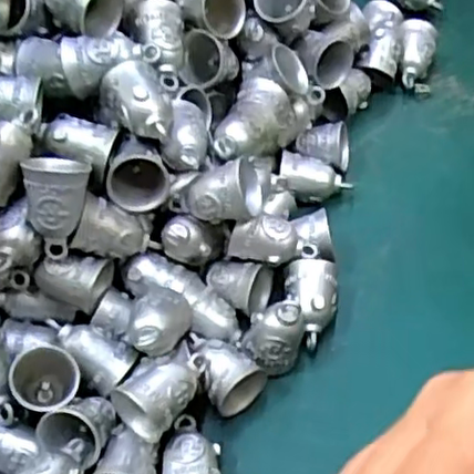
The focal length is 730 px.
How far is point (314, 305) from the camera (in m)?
0.310
